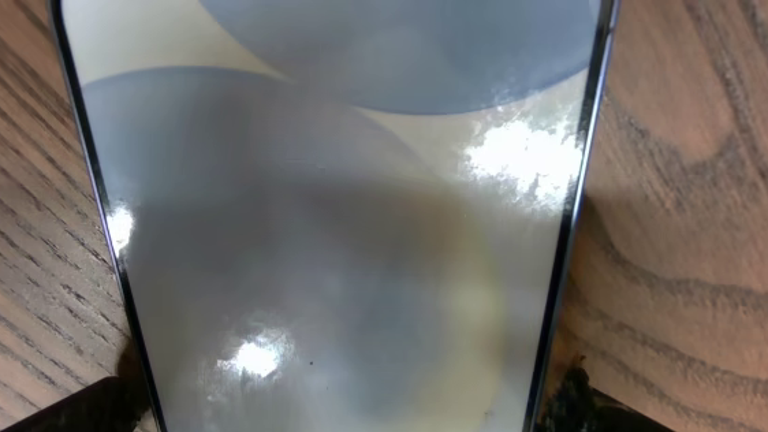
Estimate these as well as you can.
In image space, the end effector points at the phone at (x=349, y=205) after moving up.
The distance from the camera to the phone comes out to 7.0cm.
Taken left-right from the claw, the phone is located 0.1cm to the right.
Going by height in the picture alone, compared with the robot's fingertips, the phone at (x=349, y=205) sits higher.
